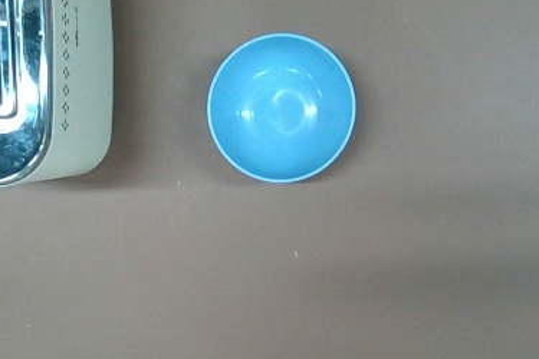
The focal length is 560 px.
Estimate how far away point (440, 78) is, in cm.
54.3
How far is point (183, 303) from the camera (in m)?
0.582
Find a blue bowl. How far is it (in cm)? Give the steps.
Location: (280, 109)
Edges: (282, 33), (282, 181)
Size in pixels = 181 - 33 = 148 px
Actual size: about 13.9 cm
Depth = focal length * actual size / size in pixels = 560 * 13.9 / 148 = 52.6 cm
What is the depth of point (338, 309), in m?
0.574
